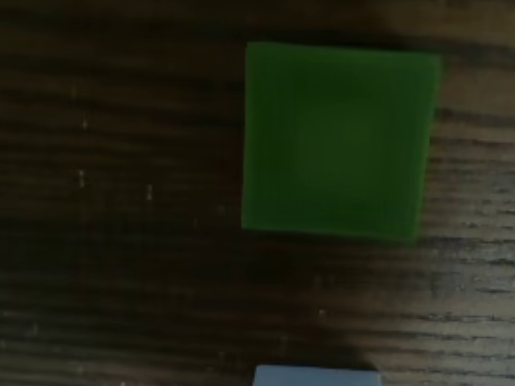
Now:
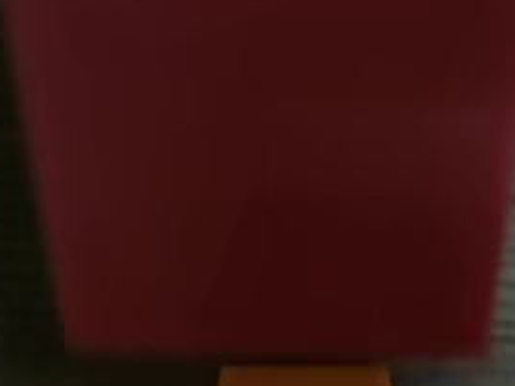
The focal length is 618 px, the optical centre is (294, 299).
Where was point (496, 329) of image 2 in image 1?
out of view
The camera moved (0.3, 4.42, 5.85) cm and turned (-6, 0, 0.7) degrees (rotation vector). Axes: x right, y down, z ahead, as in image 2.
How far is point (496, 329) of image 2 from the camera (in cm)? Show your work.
Same point in image 1: out of view, so can't triangulate
Depth: about 9.6 cm
